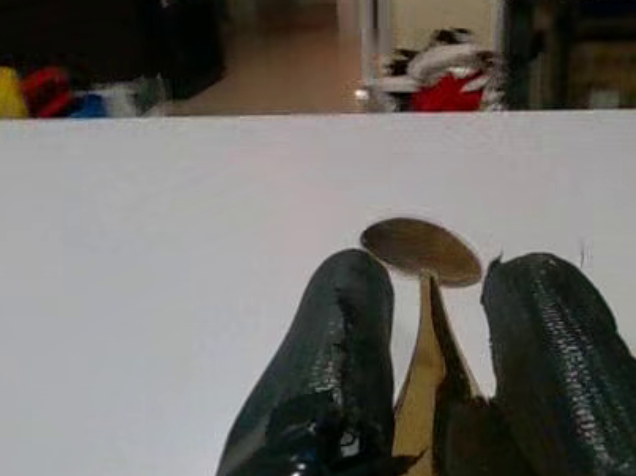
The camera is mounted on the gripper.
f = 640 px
In terms of distance to the camera, which is greater: point (385, 289) or point (543, 331)? Comparing how far point (385, 289) and point (543, 331) are from the camera, the farther is point (385, 289).
In terms of distance to the camera, which is greater: point (157, 317) or point (344, 309)? Comparing how far point (157, 317) and point (344, 309) are from the camera, the farther is point (157, 317).
In terms of distance to the camera, which is greater: point (584, 286) or point (540, 175)? Comparing how far point (584, 286) and point (540, 175) are from the camera, the farther is point (540, 175).
What distance separates point (108, 457) from the camera? No need to be exact. From where the picture was taken, point (108, 457) is about 247 mm away.
Calculate the distance from point (108, 457) to point (157, 317). No need to be exact. Point (108, 457) and point (157, 317) sit about 89 mm from each other.
